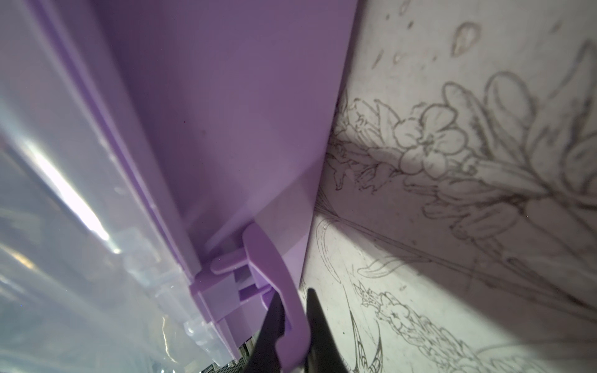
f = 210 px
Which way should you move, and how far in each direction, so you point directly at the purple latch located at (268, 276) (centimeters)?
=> 1.1 cm left, then 1.9 cm up
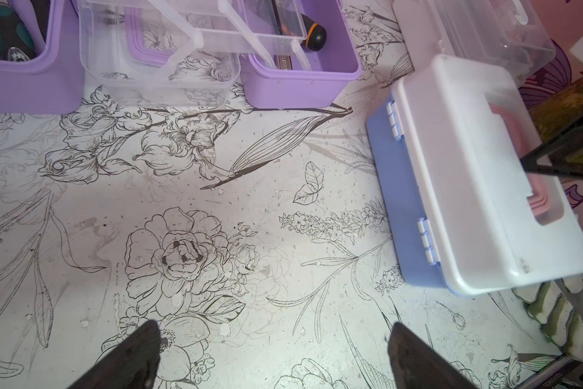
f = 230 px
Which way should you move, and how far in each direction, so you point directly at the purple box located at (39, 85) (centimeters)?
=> 22.1 cm left, then 8.2 cm up
